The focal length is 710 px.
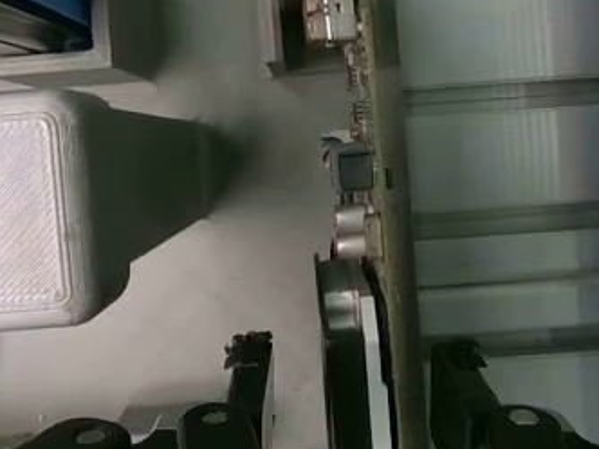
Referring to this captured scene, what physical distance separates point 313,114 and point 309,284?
0.175ft

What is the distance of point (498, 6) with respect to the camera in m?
0.217

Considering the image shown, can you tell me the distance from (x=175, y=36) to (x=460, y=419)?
15.0 cm

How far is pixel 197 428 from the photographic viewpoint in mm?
105

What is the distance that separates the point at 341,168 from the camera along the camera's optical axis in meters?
0.152

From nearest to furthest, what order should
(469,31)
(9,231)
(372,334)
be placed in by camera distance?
(9,231) → (372,334) → (469,31)

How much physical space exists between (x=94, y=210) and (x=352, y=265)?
0.078 meters

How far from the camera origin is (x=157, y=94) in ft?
0.730

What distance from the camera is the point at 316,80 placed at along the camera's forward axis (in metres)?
0.219

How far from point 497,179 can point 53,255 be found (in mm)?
169

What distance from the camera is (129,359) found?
0.232m

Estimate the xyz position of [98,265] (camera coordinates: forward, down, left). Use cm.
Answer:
(8.9, 0.5, 2.5)

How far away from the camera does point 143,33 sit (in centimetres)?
20.6

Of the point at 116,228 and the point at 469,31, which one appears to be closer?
the point at 116,228

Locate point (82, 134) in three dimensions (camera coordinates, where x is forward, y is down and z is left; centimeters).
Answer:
(8.6, -1.1, 2.6)

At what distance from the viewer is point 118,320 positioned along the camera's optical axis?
0.756 feet

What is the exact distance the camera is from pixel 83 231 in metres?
0.086

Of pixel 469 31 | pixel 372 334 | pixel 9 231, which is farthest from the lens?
pixel 469 31

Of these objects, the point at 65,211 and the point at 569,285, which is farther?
the point at 569,285

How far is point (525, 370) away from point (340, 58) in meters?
0.116

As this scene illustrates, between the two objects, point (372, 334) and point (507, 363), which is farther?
point (507, 363)

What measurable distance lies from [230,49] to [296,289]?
0.258ft

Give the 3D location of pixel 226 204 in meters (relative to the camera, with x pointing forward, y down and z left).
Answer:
(0.226, -0.007, 0.023)
